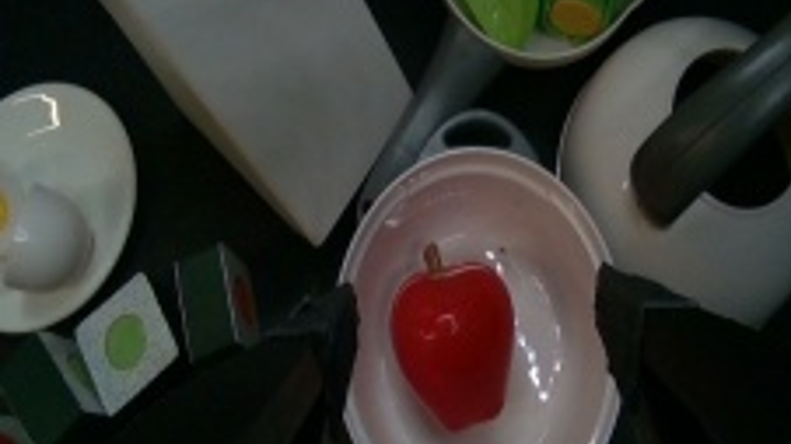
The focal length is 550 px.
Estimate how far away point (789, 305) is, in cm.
28.5
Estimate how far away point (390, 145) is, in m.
0.26
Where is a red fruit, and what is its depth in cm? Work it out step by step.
Pixel: (453, 326)
Opposite edges: (393, 337), (512, 337)
Apparent span = 512 - 393 = 119 px
Actual span ~ 5.0 cm
Depth = focal length * actual span / apparent span = 550 * 5.0 / 119 = 23.1 cm
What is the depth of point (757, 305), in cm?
23.3
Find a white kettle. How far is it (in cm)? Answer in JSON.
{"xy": [698, 155], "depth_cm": 18.6}
